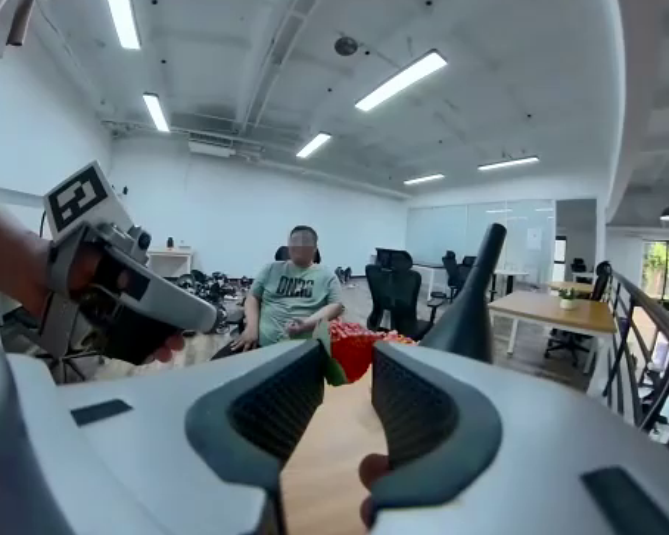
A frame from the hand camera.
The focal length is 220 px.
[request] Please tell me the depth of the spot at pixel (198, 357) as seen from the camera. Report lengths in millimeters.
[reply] It's 1978 millimeters away.
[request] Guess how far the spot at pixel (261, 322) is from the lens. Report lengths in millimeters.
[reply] It's about 1307 millimeters away.
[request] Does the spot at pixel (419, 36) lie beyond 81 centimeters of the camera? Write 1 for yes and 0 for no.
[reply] 1
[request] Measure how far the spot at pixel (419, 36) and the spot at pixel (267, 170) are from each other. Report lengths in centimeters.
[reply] My estimate is 421 centimeters.
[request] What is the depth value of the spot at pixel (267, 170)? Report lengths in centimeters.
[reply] The spot at pixel (267, 170) sits about 491 centimeters away.
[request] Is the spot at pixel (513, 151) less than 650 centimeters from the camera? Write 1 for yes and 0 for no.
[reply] 1
